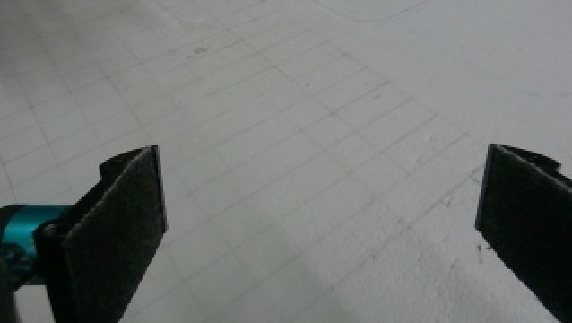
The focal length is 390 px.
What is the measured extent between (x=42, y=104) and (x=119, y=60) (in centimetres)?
5.8

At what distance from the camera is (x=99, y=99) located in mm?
239

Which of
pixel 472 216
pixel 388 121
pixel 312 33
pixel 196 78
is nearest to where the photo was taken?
pixel 472 216

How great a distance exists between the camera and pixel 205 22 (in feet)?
0.977

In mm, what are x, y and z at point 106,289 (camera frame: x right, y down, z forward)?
(-34, 24, 73)

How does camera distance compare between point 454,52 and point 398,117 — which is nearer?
point 398,117

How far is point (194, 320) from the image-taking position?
153 millimetres

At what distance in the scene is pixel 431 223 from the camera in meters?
0.182

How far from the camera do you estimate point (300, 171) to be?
20.2 centimetres

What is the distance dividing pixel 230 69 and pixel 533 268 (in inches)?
8.44

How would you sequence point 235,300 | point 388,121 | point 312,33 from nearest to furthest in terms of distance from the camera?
point 235,300 < point 388,121 < point 312,33

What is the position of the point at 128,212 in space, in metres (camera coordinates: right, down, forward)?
(-0.034, 0.011, 0.083)

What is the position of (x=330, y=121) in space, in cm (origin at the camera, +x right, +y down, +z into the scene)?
(2.6, -2.3, 22.6)

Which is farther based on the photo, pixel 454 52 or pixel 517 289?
pixel 454 52

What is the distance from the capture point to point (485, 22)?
29.5 centimetres

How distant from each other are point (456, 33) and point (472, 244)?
17.6 cm

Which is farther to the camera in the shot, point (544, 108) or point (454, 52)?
point (454, 52)

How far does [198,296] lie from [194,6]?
9.59 inches

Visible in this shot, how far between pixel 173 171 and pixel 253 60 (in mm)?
104

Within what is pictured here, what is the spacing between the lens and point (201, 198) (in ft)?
0.626

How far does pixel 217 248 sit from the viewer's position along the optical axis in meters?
0.174

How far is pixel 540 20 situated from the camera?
0.296 metres

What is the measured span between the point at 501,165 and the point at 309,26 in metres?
0.228
